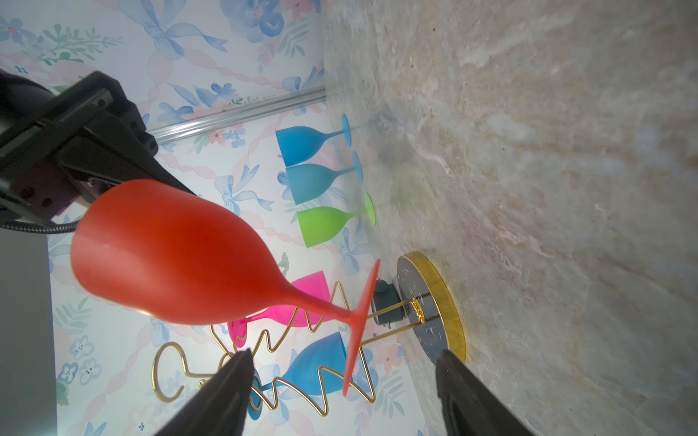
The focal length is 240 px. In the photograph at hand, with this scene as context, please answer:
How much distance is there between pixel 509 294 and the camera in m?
0.190

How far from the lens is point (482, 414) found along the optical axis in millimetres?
64

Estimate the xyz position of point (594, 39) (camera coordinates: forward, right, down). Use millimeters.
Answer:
(100, 102, -70)

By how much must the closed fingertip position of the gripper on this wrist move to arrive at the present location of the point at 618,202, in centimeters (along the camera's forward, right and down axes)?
(1.2, 12.0, -6.0)

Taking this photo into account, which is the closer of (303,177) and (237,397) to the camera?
(237,397)

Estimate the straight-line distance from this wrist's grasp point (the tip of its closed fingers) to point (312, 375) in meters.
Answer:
0.347

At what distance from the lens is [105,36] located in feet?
1.719

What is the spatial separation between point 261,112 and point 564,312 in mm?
891

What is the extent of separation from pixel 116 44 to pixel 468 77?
0.751 metres

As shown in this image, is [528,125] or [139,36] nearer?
[528,125]

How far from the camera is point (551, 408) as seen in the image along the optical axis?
0.582 ft

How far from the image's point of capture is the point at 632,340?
0.377 feet

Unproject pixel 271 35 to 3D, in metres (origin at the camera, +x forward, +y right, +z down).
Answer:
(0.632, -0.187, -0.457)

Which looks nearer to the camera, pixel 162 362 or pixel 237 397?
pixel 237 397

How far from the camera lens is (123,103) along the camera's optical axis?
19.2 cm

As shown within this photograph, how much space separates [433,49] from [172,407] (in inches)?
36.50

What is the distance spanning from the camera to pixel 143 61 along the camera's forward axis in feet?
1.948

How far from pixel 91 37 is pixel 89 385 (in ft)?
2.688

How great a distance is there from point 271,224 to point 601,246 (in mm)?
742

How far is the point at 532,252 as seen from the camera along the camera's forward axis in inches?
6.18

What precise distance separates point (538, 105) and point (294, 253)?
0.687 metres

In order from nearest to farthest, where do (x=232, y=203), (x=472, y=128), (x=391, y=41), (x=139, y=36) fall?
(x=472, y=128), (x=391, y=41), (x=139, y=36), (x=232, y=203)

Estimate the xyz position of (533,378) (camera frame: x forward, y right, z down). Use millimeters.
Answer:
(187, 146, 111)

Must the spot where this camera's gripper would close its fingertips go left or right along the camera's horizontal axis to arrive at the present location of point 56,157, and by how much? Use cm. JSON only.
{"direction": "left", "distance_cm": 17.0}

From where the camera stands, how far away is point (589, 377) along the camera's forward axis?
142 mm

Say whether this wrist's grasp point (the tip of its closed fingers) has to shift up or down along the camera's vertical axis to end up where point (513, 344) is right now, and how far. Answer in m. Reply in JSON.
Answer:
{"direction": "down", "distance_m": 0.041}

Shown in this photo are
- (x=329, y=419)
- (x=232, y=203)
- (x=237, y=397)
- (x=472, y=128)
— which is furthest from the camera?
(x=232, y=203)
